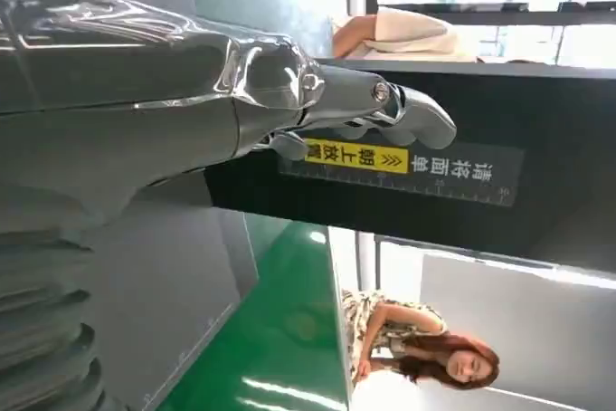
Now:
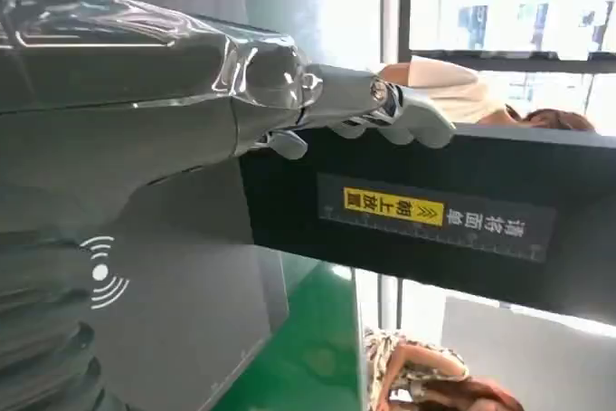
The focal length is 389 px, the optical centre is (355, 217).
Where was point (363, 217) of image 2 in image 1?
[324, 170]
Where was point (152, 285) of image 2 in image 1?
[99, 253]
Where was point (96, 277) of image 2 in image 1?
hidden
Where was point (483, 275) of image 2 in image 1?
[452, 224]
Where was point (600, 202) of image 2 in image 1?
[568, 139]
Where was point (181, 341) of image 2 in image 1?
[140, 311]
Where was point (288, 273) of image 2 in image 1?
[254, 237]
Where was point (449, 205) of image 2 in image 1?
[413, 150]
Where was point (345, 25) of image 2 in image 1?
out of view
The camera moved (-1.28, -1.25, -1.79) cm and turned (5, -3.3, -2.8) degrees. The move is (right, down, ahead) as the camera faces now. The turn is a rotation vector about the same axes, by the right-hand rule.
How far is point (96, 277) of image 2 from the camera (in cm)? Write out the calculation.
Match in image 1: hidden, so can't triangulate
Depth ≈ 27.7 cm
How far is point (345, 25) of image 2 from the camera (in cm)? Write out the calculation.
Match in image 1: out of view, so can't triangulate
Depth ≈ 61.1 cm
